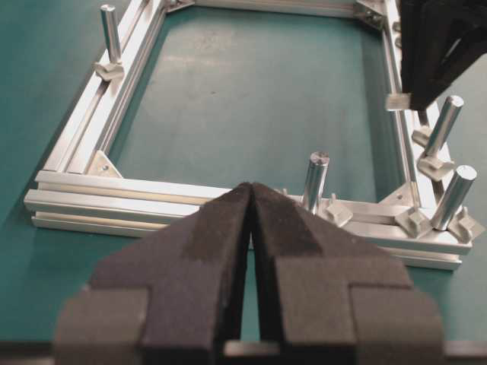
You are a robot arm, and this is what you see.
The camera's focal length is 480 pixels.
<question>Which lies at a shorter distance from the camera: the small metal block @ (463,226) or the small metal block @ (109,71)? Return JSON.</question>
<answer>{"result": "small metal block @ (463,226)"}</answer>
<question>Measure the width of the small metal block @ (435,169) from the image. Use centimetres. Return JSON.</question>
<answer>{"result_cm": 2.2}</answer>
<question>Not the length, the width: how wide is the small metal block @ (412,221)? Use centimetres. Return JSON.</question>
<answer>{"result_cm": 2.0}</answer>
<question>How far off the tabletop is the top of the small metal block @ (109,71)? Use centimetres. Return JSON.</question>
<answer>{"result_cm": 3.6}</answer>
